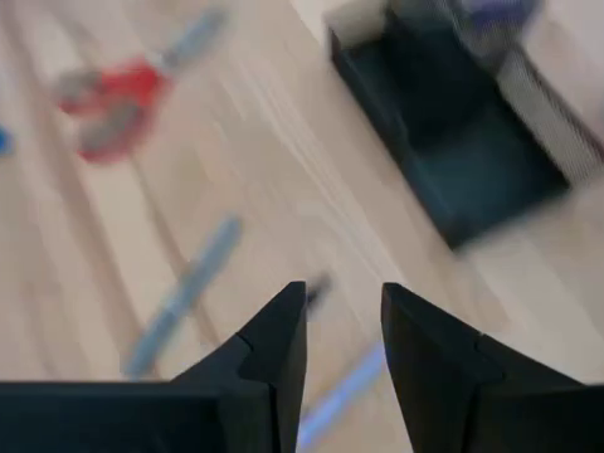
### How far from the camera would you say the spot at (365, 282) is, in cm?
Approx. 29.5 centimetres

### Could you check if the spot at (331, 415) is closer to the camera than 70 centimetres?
Yep

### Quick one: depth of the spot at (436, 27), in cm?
Approx. 30.6 centimetres

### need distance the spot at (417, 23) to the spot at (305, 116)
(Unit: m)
Approx. 0.110 metres

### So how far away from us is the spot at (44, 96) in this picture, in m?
Approx. 0.363 metres

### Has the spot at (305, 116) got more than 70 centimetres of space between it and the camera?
Nope

